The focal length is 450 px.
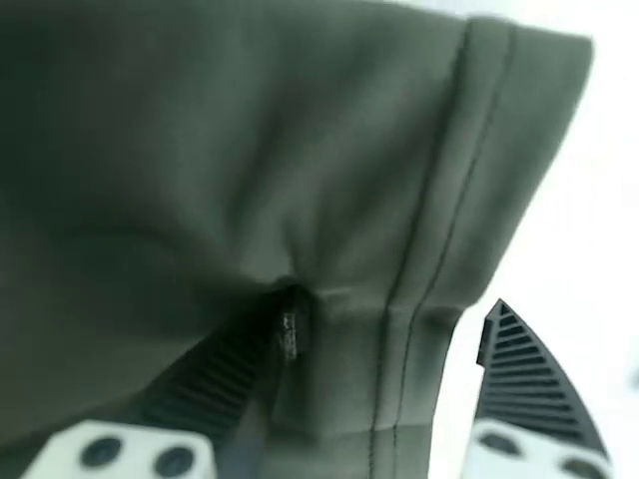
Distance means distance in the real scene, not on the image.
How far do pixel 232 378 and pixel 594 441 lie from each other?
0.225 feet

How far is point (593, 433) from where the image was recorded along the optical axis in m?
0.08

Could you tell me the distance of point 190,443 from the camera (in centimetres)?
7.3

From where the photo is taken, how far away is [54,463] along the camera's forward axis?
0.222ft

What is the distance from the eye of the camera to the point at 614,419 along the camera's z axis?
15.0cm

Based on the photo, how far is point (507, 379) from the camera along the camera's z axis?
9.1 centimetres

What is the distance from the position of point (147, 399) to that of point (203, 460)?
21 mm

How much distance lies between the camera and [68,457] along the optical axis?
0.07 meters

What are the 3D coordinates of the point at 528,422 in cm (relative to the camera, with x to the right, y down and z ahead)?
(3.6, 3.3, 8.1)

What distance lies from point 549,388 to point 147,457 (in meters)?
0.07

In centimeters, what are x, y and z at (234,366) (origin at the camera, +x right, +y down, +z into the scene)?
(-2.0, 2.7, 9.7)

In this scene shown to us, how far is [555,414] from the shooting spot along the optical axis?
0.08m

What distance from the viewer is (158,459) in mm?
70

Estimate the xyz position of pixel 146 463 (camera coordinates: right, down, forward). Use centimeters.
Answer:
(-2.8, 3.4, 6.9)

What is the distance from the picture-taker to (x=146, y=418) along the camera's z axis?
0.08 m
